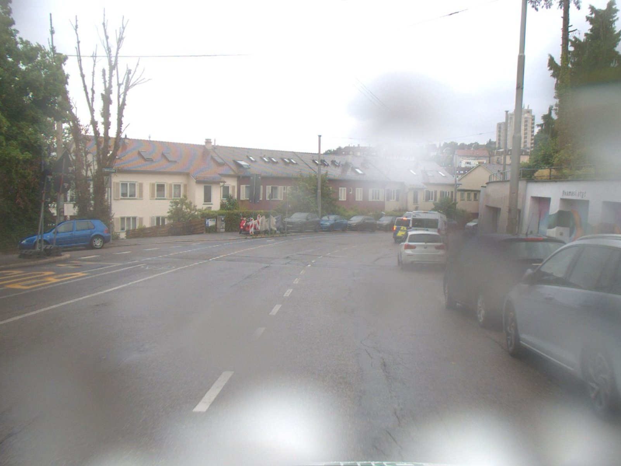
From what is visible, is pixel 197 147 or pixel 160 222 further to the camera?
pixel 197 147

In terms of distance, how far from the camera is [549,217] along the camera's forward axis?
21.1 meters

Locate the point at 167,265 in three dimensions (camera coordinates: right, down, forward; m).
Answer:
(-4.57, 0.99, 20.38)

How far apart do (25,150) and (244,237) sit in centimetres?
2569

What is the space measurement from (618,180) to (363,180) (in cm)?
6210

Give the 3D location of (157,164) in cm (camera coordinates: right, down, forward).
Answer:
(-1419, -604, 5878)

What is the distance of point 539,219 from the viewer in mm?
22131

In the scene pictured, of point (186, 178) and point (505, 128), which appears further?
point (186, 178)

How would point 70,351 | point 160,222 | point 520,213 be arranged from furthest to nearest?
1. point 160,222
2. point 520,213
3. point 70,351

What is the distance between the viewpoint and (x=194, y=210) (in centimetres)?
5151

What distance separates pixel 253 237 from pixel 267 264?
21138mm

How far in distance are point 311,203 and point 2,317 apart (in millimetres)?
50534

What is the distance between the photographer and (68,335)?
28.0ft

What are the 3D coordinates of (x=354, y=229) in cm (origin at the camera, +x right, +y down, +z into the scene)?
(430, -29, 6084)

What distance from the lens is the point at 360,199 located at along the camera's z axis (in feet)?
253

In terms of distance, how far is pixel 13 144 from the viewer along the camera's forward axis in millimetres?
16899

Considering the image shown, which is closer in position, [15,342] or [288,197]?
[15,342]

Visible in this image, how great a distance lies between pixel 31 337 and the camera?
28.1ft

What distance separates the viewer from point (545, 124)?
39031 mm

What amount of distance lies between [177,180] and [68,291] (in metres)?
47.1

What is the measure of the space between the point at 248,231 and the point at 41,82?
92.2ft

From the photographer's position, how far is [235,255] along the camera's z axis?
27067 millimetres

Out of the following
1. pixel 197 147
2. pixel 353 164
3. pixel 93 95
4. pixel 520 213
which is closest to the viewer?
pixel 520 213
